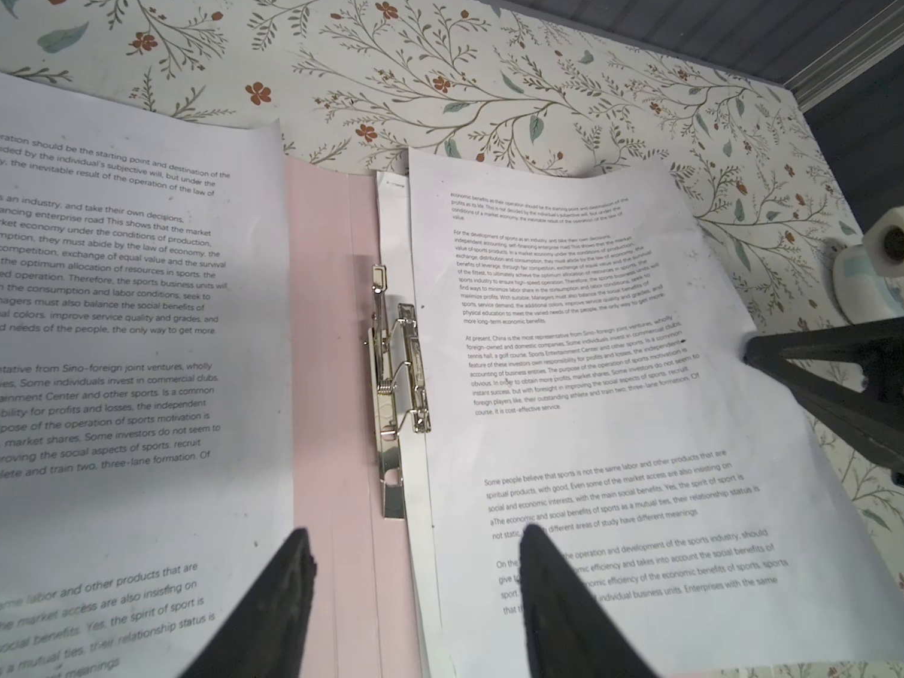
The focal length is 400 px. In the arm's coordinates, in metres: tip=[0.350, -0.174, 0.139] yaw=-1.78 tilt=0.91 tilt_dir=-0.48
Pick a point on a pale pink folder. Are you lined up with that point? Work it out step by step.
Pale pink folder: at (364, 629)
Going straight down, the gripper lands at: (331, 526)
Offset right in the image ≈ 0.019 m
Offset up in the image ≈ -0.042 m
Image right, in the arm's axes = (cos(yaw), sin(yaw)) = (cos(-1.78), sin(-1.78)) = (-0.208, -0.978)
Image up, in the arm's axes = (-sin(yaw), cos(yaw)) = (0.978, -0.208)
Move = offset right · image right + offset up · image up = 0.019 · (-0.208, -0.978) + (-0.042) · (0.978, -0.208) = (-0.045, -0.010) m
Goal = tip + move = (0.350, -0.174) + (-0.045, -0.010) = (0.305, -0.184) m
Distance to move = √((-0.045)² + (-0.010)²) = 0.046 m
Lined up (within 0.02 m)? 0.046 ≥ 0.02, so no
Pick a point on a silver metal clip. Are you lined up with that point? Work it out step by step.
Silver metal clip: at (384, 372)
Going straight down, the gripper lands at: (331, 526)
Offset right in the image ≈ 0.023 m
Offset up in the image ≈ 0.073 m
Image right, in the arm's axes = (cos(yaw), sin(yaw)) = (cos(-1.78), sin(-1.78)) = (-0.208, -0.978)
Image up, in the arm's axes = (-sin(yaw), cos(yaw)) = (0.978, -0.208)
Move = offset right · image right + offset up · image up = 0.023 · (-0.208, -0.978) + 0.073 · (0.978, -0.208) = (0.067, -0.038) m
Goal = tip + move = (0.350, -0.174) + (0.067, -0.038) = (0.417, -0.212) m
Distance to move = √(0.067² + (-0.038)²) = 0.077 m
Lined up (within 0.02 m)? 0.077 ≥ 0.02, so no
